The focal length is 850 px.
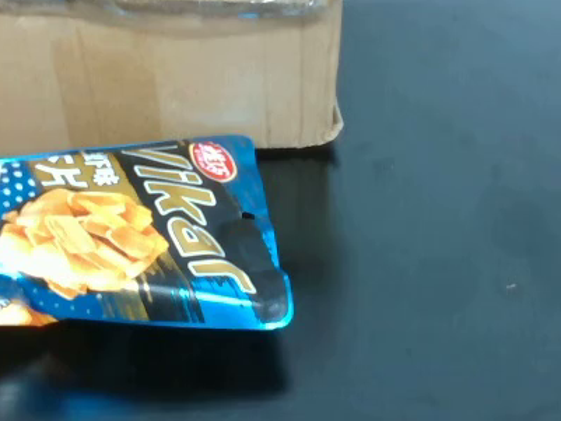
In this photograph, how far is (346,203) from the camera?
46.1cm

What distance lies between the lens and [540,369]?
37.5 cm

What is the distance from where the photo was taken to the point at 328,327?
0.39 m

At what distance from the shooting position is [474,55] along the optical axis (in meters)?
0.58

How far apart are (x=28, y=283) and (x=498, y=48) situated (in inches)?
14.73

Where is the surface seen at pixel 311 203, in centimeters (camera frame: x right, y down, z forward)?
(1.7, -0.4, 46.1)

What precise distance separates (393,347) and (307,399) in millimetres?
51

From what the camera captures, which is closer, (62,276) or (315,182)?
(62,276)

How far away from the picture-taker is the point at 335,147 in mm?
499

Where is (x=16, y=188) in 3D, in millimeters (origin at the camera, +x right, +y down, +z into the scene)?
(-124, -10, 403)

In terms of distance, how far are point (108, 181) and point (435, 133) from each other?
0.20m

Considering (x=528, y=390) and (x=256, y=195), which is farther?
(x=256, y=195)

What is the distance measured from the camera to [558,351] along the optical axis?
383mm

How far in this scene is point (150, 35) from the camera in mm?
440

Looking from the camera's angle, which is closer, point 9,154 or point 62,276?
point 62,276

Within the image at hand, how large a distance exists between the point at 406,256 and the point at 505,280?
0.165 feet

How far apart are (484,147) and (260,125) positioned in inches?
5.27

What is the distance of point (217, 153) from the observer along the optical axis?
1.520 ft

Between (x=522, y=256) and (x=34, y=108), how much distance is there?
0.27 meters

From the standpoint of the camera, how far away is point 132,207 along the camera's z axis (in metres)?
0.40

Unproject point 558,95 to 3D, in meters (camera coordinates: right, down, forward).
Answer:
(0.179, -0.074, 0.547)
